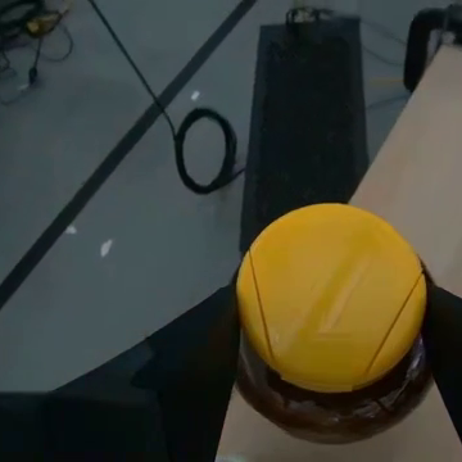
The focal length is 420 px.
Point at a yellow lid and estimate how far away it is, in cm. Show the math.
Position in the image: (331, 286)
Endpoints: (264, 230), (397, 363)
Size in pixels = sqrt((397 - 264)**2 + (363 - 230)**2) = 188 px
Real size ~ 4.3 cm
Depth = focal length * real size / size in pixels = 420 * 4.3 / 188 = 9.6 cm
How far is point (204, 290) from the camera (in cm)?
135.3
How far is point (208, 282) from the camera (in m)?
1.361
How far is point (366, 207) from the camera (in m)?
0.284
